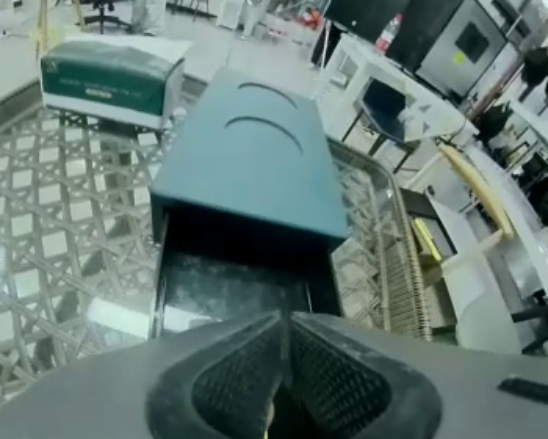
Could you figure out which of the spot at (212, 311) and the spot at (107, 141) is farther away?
The spot at (107, 141).
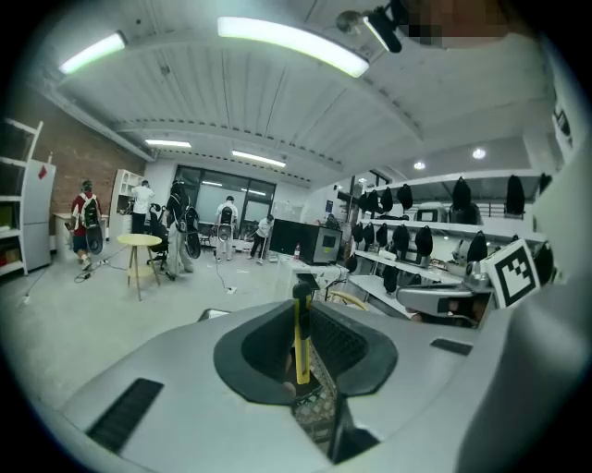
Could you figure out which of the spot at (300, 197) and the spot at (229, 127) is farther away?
The spot at (300, 197).
